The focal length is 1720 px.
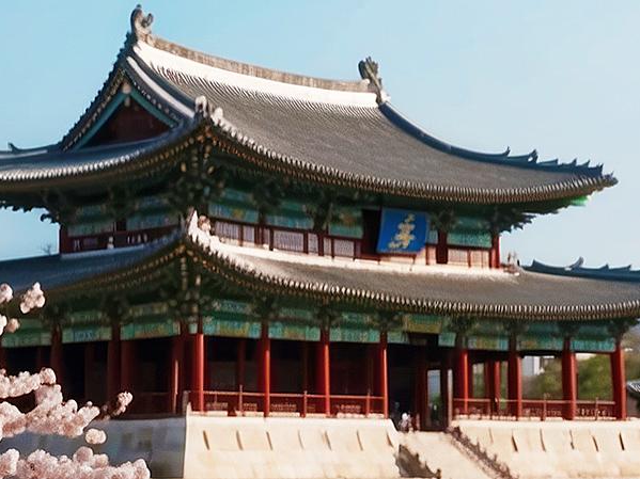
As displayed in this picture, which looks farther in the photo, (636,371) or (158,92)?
(636,371)

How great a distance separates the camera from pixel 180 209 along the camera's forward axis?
3333 cm

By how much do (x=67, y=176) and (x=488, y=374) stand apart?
37.8 ft

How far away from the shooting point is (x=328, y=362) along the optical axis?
33.8 m

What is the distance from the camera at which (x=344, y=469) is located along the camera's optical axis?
32.0 m

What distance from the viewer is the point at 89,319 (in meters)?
33.2

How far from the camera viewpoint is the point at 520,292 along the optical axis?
37385mm

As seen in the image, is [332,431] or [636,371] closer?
[332,431]

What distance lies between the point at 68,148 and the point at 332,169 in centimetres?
711

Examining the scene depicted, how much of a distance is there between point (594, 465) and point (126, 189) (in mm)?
11802

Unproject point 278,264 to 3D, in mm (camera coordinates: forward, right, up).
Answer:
(33797, -823, -482)

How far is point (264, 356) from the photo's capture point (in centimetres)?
3209

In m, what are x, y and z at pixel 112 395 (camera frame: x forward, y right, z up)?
(32.19, -3.90, -2.94)

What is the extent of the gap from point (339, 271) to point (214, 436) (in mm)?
5690

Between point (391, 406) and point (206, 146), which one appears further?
point (391, 406)

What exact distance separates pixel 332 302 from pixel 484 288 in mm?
5080

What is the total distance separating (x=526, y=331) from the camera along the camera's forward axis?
37616 mm

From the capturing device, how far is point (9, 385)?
647 inches

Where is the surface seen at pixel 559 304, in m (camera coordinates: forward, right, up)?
(36.41, 4.96, -1.36)

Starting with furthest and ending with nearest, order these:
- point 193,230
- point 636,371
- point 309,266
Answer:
point 636,371 → point 309,266 → point 193,230

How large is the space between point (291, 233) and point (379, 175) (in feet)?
7.62

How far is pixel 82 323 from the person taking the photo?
33.4 metres

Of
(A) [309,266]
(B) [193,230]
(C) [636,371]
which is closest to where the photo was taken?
(B) [193,230]
